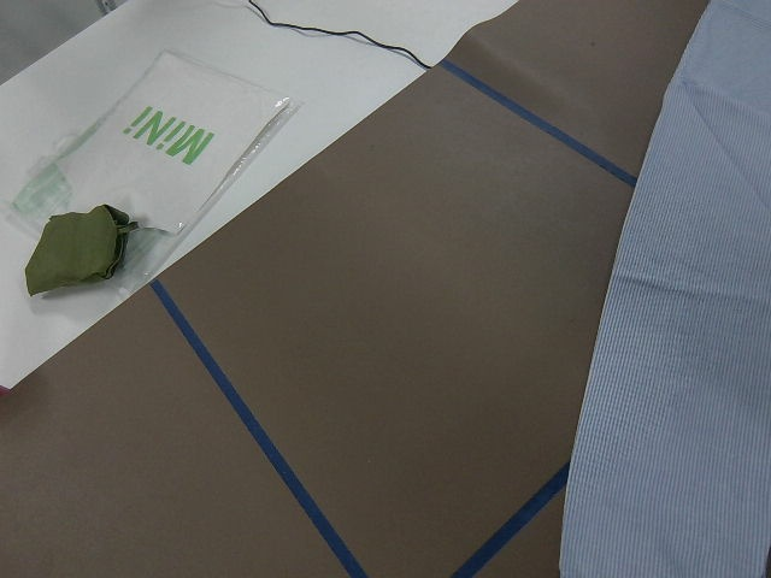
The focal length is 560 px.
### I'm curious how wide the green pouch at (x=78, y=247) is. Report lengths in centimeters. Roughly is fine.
About 13 centimeters across.

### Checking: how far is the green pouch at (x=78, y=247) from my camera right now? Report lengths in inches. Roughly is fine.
Somewhere near 28 inches.

